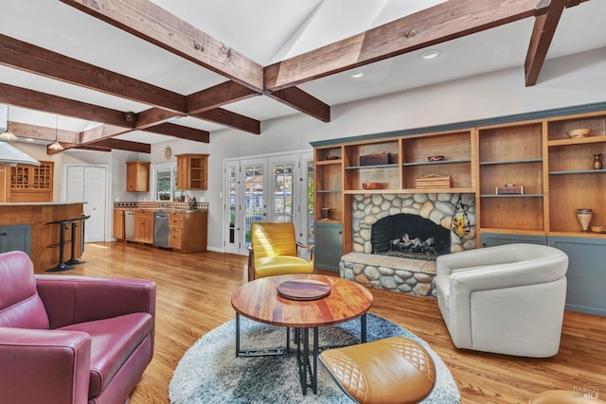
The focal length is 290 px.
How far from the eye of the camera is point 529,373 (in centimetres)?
197

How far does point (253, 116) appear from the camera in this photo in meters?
5.35

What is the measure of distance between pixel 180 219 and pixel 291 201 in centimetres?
259

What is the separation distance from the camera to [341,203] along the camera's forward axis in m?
4.66

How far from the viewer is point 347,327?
2.62 m

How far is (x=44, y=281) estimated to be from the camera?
5.95ft

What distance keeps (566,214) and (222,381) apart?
12.3 ft

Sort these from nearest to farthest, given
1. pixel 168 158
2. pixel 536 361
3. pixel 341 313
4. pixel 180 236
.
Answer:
pixel 341 313 < pixel 536 361 < pixel 180 236 < pixel 168 158

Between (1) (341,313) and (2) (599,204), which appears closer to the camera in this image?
(1) (341,313)

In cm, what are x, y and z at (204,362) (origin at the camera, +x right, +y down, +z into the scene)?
(-70, 113, 206)

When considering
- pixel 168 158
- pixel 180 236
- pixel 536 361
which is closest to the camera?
pixel 536 361

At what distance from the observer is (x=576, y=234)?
9.61 ft

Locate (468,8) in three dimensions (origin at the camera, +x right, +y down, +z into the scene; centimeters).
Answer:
(123, -144, 218)

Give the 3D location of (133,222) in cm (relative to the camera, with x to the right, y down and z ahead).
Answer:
(-429, 53, 739)

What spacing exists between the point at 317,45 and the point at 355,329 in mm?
2749

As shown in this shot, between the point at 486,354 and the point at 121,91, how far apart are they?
15.0 ft

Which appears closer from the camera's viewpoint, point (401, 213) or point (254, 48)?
point (254, 48)

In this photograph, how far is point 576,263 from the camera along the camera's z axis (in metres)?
2.92

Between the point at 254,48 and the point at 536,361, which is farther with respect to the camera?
the point at 254,48

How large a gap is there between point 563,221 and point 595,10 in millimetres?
1999

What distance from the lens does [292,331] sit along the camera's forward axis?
2.51 m

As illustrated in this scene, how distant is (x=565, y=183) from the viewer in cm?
317

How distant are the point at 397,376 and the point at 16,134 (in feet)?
25.7
